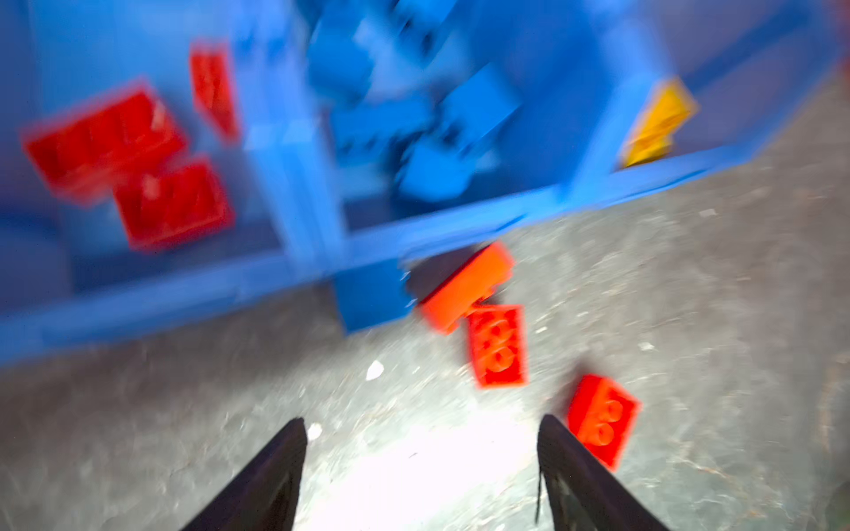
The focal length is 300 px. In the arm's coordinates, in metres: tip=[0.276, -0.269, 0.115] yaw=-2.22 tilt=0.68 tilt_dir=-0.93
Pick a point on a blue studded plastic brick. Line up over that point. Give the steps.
Blue studded plastic brick: at (435, 175)
Spot straight below the gripper: (387, 374)
Offset right in the picture ≈ 0.025 m
Offset up in the picture ≈ 0.117 m
Picture right, in the arm's axes = (cos(yaw), sin(yaw)) = (cos(-2.22), sin(-2.22)) = (-0.605, -0.797)
Picture up, in the arm's axes = (-sin(yaw), cos(yaw)) = (0.797, -0.605)
Move = offset right × picture right + offset up × picture up = 0.025 × (-0.605, -0.797) + 0.117 × (0.797, -0.605) = (0.078, -0.091) m
Target = tip + move = (0.276, -0.269) + (0.078, -0.091) = (0.354, -0.360) m
Distance to move = √(0.078² + (-0.091)²) = 0.120 m
Already lined up (within 0.02 m)? 0.120 ≥ 0.02, so no
